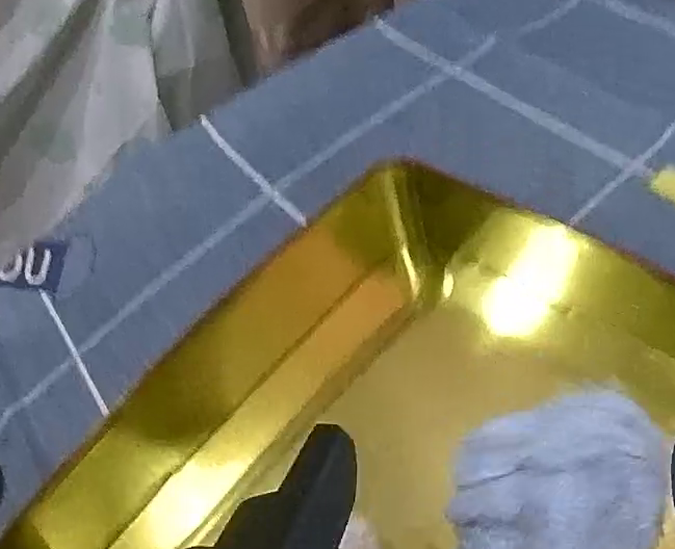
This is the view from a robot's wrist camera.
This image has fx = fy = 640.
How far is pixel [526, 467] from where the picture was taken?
16.8 centimetres
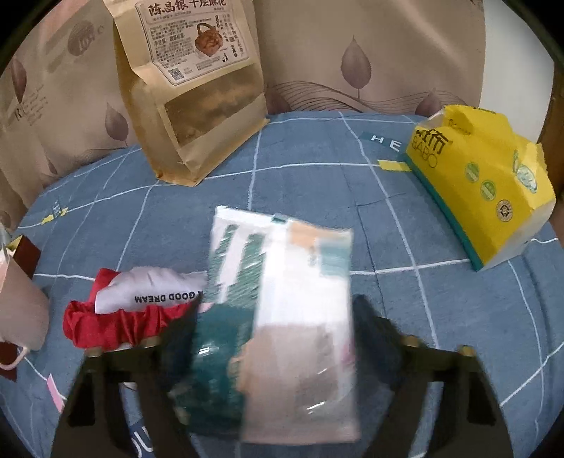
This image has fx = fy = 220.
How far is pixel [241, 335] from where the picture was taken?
8.2 centimetres
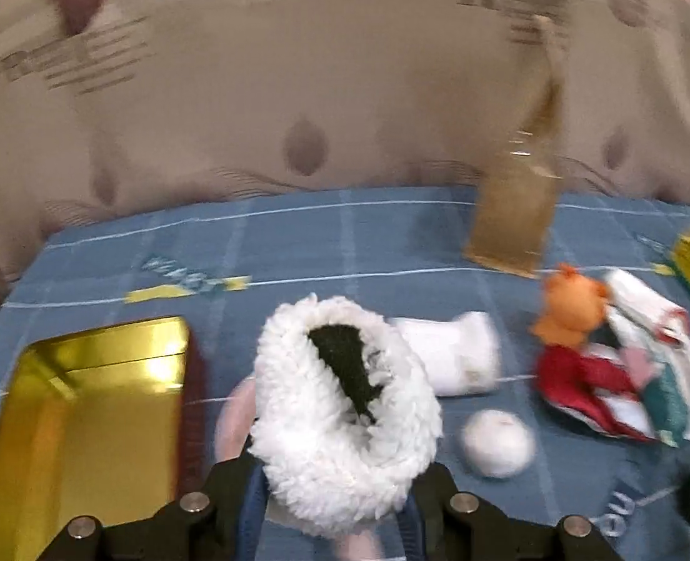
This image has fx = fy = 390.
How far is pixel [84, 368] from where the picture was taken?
28.7 centimetres
